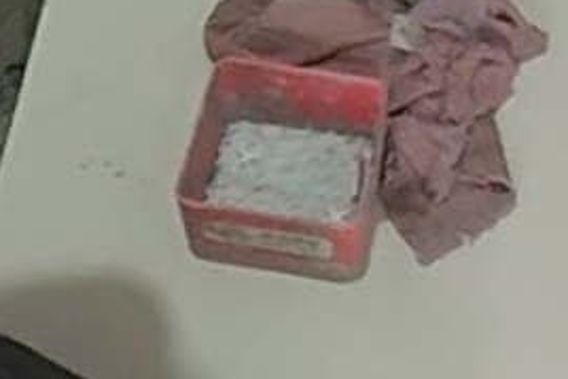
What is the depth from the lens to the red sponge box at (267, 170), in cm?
67.2
